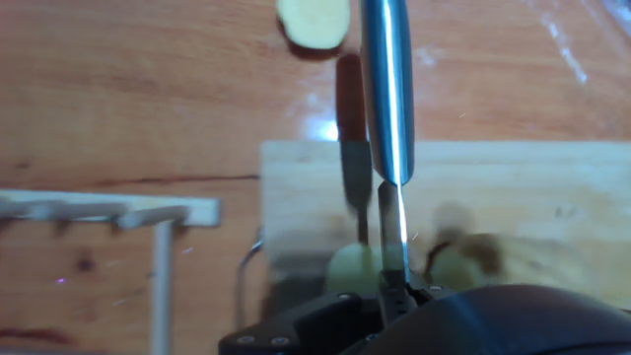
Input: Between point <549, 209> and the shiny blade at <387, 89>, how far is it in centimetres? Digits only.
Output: 19.8
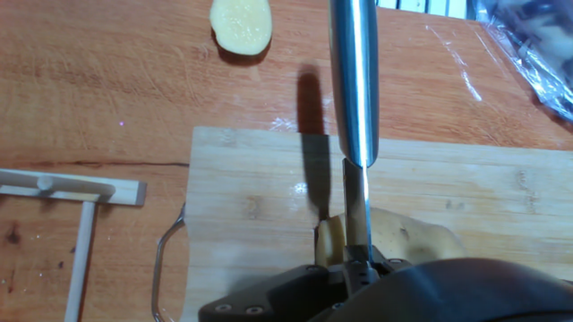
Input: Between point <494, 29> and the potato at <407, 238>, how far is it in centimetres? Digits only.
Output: 22.2
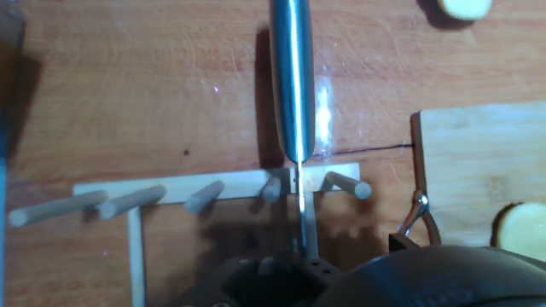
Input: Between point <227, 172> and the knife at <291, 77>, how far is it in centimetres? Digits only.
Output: 11.4
